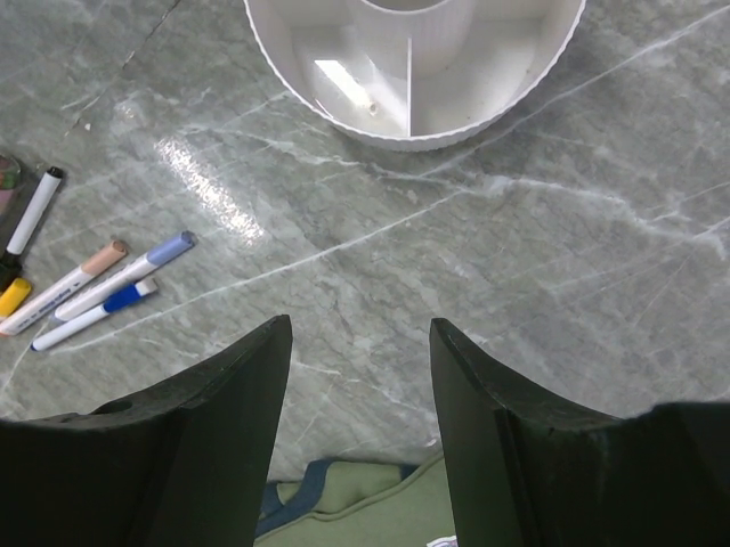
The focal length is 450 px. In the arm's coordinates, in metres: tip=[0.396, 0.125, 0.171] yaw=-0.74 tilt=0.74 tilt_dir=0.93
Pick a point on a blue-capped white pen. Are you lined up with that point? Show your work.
Blue-capped white pen: at (132, 293)
Going straight down, the gripper lands at: (390, 265)
Offset right in the image: about -0.180 m
Offset up in the image: about -0.019 m
Image right, in the arm's axes = (cos(yaw), sin(yaw)) = (cos(-0.74), sin(-0.74)) = (0.738, -0.674)
Image up, in the arm's axes = (-sin(yaw), cos(yaw)) = (0.674, 0.738)
Move = offset right * image right + offset up * image up = -0.180 * (0.738, -0.674) + (-0.019) * (0.674, 0.738) = (-0.146, 0.107) m
Goal = tip + move = (0.396, 0.125) + (-0.146, 0.107) = (0.250, 0.232) m
Length of the move = sqrt((-0.146)^2 + 0.107^2) = 0.181 m
Lined up (within 0.02 m)? 0.181 >= 0.02, so no
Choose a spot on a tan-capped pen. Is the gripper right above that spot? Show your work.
Tan-capped pen: at (112, 253)
Going straight down, the gripper lands at: (390, 265)
Offset right in the image: about -0.195 m
Offset up in the image: about 0.007 m
Image right, in the arm's axes = (cos(yaw), sin(yaw)) = (cos(-0.74), sin(-0.74)) = (0.738, -0.674)
Image up, in the arm's axes = (-sin(yaw), cos(yaw)) = (0.674, 0.738)
Move = offset right * image right + offset up * image up = -0.195 * (0.738, -0.674) + 0.007 * (0.674, 0.738) = (-0.139, 0.137) m
Goal = tip + move = (0.396, 0.125) + (-0.139, 0.137) = (0.257, 0.262) m
Length of the move = sqrt((-0.139)^2 + 0.137^2) = 0.195 m
Lined up (within 0.02 m)? 0.195 >= 0.02, so no
